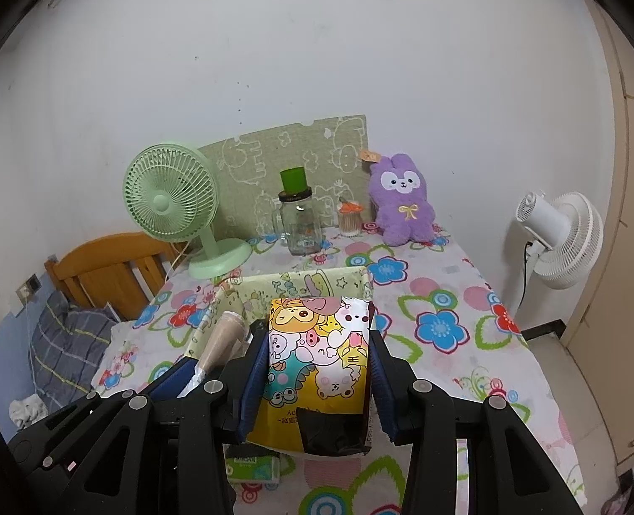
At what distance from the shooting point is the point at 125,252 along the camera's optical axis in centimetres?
71.8

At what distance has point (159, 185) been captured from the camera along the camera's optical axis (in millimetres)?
409

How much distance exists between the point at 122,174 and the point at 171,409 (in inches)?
33.55

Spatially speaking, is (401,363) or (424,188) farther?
(424,188)

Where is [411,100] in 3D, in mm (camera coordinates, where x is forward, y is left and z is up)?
(524, -231, 391)

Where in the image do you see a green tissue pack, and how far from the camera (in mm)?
[252,467], 185 mm

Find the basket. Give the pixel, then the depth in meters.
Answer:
(353, 277), 0.327 meters

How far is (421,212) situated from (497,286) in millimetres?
547

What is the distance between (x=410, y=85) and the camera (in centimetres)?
50.3

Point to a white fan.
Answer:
(563, 235)

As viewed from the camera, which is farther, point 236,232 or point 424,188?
point 236,232

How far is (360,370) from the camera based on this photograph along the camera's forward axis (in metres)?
0.095

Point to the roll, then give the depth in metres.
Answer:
(223, 341), 0.127 metres

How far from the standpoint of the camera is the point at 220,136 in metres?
0.585

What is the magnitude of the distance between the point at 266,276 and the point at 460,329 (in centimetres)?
28.6

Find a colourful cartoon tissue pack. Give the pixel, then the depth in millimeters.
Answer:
(319, 362), 99 millimeters

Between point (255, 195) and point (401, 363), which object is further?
point (255, 195)

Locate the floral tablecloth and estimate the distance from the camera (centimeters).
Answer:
[445,328], 32.8 centimeters

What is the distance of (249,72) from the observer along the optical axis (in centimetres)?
49.9

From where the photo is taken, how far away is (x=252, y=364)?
88 mm

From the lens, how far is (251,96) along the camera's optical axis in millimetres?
533

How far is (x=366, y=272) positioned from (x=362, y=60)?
0.520 meters

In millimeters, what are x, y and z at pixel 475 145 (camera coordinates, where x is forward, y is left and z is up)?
(561, -431, 311)
